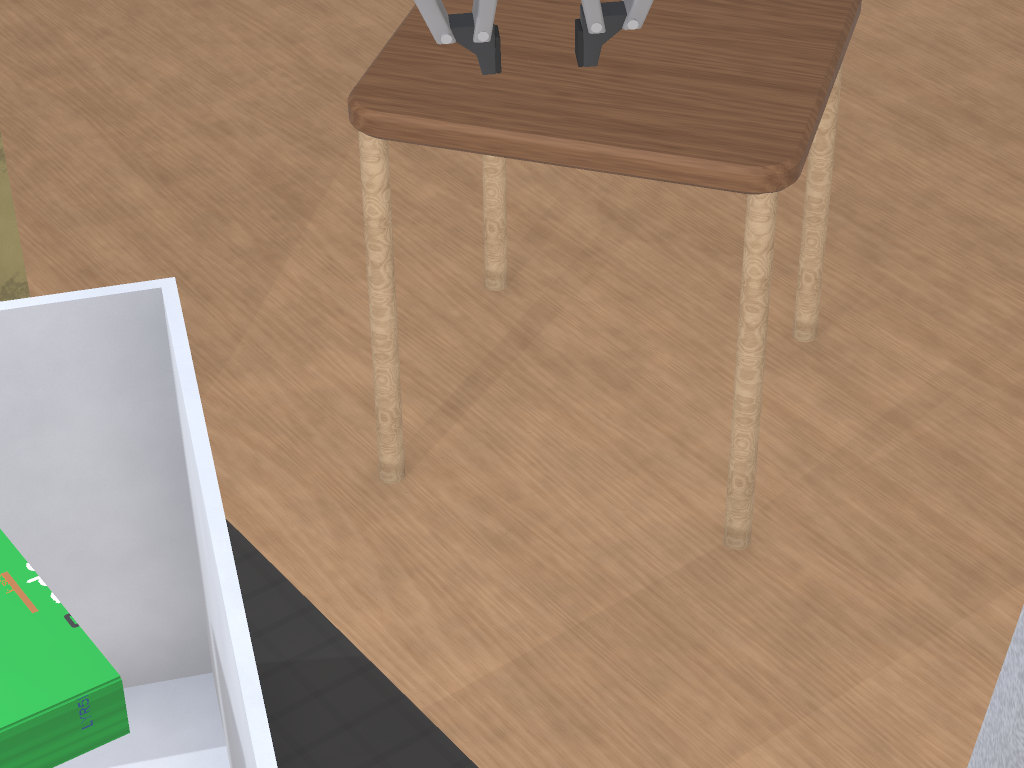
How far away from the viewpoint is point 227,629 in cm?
70.8

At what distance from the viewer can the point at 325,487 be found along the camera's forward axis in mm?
2268

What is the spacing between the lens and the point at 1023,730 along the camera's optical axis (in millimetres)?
259

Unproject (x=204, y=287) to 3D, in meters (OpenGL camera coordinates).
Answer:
(-0.375, 0.118, -2.572)

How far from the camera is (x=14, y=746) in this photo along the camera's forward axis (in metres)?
0.708

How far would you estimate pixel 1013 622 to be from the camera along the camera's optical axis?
6.864 ft

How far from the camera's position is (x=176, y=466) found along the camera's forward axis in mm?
904

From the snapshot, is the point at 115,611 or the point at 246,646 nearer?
the point at 246,646

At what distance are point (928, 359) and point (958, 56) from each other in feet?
2.440

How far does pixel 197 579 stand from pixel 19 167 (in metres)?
1.961

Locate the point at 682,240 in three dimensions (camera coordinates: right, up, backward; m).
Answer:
(0.214, 0.180, -2.645)

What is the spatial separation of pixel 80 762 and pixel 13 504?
125mm

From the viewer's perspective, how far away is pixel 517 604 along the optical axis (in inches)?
83.44

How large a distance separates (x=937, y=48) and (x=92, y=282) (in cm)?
126.8

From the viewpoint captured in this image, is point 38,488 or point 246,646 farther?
point 38,488

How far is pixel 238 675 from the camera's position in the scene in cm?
67.5

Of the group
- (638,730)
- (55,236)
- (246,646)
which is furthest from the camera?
(55,236)

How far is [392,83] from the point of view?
2.034 meters

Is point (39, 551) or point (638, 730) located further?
point (638, 730)

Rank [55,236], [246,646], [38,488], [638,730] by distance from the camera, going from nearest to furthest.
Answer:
[246,646]
[38,488]
[638,730]
[55,236]

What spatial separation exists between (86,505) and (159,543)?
4.0cm

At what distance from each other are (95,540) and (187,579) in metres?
0.048

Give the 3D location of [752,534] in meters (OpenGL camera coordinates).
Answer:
(0.251, -0.157, -2.201)
